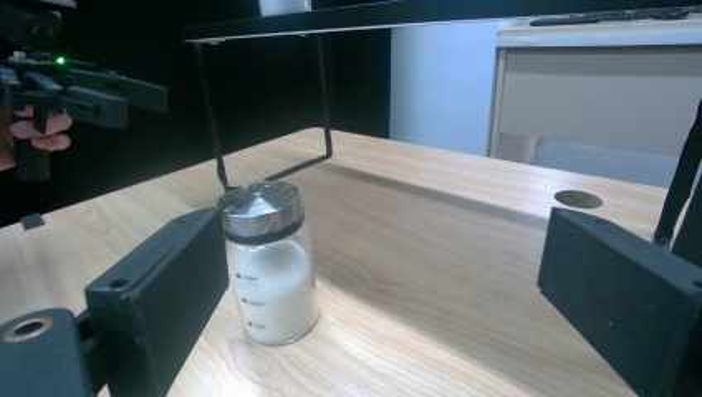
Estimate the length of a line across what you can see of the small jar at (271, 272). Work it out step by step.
Physical size ~ 14.3 cm
Edge pixels: (259, 183), (282, 343)
Size in pixels = sqrt((282 - 259)**2 + (343 - 183)**2) = 162 px
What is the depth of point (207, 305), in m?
0.087
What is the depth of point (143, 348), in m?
0.063
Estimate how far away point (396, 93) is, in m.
2.152
